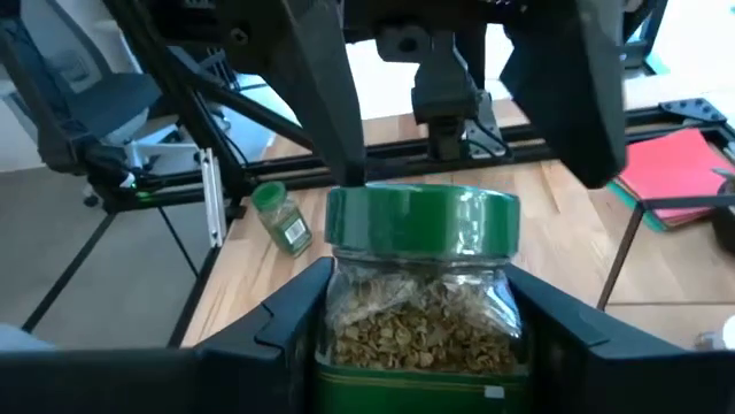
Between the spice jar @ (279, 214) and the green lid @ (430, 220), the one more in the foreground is the green lid.
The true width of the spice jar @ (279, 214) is 47 millimeters.
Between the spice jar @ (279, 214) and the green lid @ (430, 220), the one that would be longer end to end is the spice jar.
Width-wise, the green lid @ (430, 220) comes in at 13 millimeters.
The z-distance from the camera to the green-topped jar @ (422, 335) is 69 millimeters.
